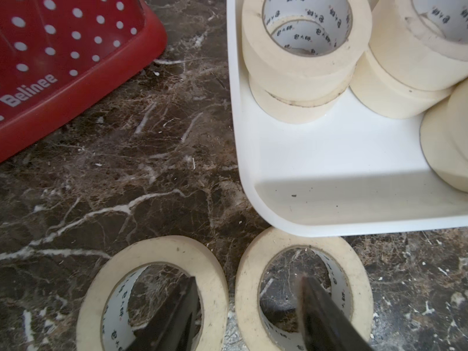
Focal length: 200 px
For alignment with the freed roll near [434, 39], how should the TCP move across and up or down in its own frame?
Right 16.3 centimeters, up 11.0 centimeters.
Tell me whether the shallow white glossy storage box near [338, 174] sits left of the fingers. Return a boolean.
False
How much more must the gripper move forward for its fingers to be level with the shallow white glossy storage box near [338, 174]?
Around 13.6 centimeters.
How far in front of the end effector tip, along its axis, is the freed roll near [434, 39]?
Around 14.1 centimeters.
